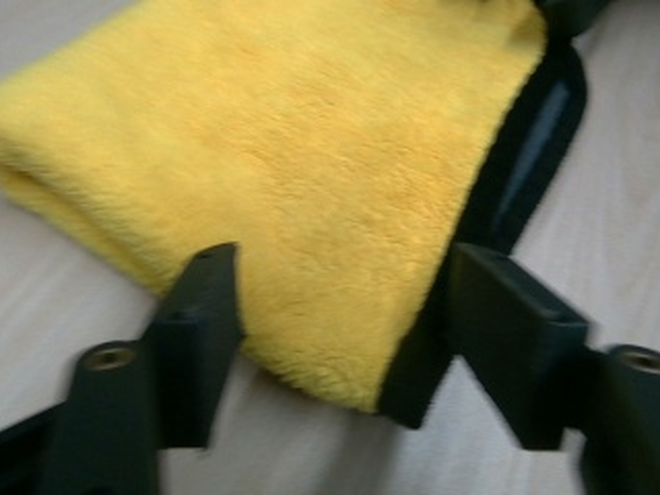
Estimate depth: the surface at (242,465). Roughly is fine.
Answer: I'd estimate 11 cm.
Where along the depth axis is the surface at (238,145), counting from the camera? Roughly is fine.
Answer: 15 cm or so.
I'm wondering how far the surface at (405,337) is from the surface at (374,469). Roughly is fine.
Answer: I'd say 4 cm.
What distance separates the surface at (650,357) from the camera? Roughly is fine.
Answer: 7 cm from the camera.
